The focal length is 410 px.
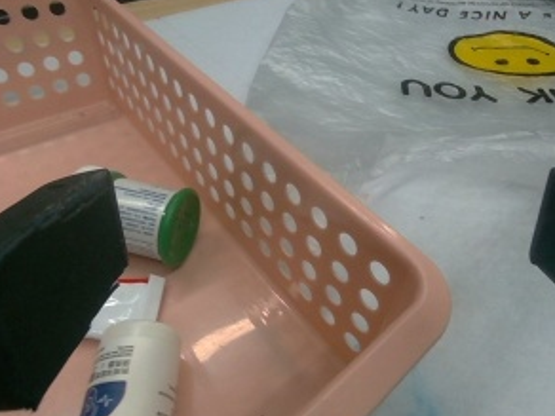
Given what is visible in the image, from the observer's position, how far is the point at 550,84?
0.349m

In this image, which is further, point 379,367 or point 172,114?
point 172,114

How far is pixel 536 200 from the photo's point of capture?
0.253 m

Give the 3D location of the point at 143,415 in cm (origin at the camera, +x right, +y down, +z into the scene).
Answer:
(-4.4, 6.9, 14.0)

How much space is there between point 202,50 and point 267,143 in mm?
252

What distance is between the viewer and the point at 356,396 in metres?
0.095

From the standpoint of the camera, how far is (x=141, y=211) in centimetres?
19.2

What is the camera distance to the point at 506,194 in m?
0.256

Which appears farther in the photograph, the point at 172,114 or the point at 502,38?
the point at 502,38

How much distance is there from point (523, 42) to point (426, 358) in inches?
14.60

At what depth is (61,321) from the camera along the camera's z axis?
0.067 meters

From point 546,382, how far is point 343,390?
138mm

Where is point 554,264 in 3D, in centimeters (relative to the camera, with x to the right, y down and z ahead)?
(5.3, 1.1, 7.5)

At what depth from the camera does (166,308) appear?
0.198 metres

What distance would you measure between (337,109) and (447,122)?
0.084 metres

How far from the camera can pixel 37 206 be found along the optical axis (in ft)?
0.225

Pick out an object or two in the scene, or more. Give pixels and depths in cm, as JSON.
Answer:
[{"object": "white bottle", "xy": [132, 380], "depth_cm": 14.6}]

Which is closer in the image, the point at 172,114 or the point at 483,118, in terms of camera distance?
the point at 172,114
